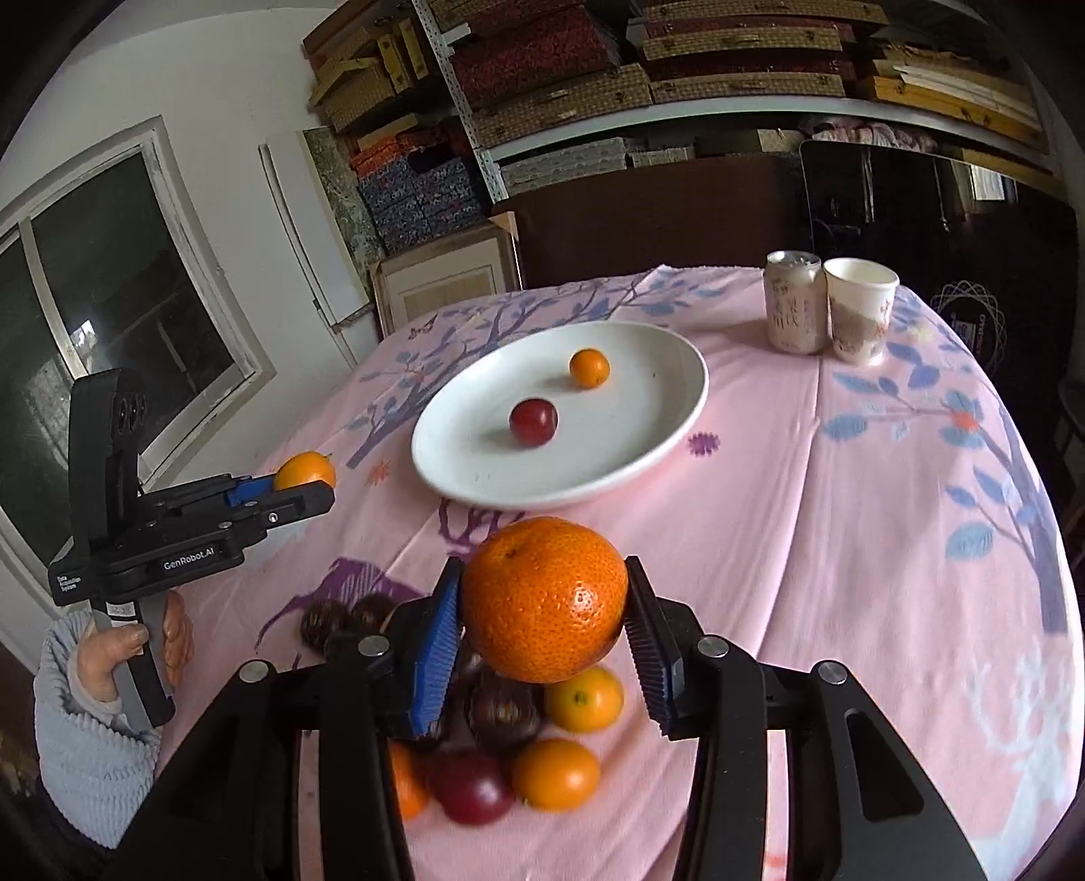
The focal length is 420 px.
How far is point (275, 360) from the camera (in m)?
1.220
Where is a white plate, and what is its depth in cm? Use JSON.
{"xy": [616, 429], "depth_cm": 33.2}
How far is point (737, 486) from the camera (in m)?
0.256
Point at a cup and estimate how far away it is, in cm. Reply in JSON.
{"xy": [860, 286], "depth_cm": 24.6}
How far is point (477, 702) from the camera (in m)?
0.178
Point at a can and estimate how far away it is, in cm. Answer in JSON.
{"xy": [797, 292], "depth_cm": 30.0}
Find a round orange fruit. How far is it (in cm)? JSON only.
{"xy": [544, 585], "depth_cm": 9.3}
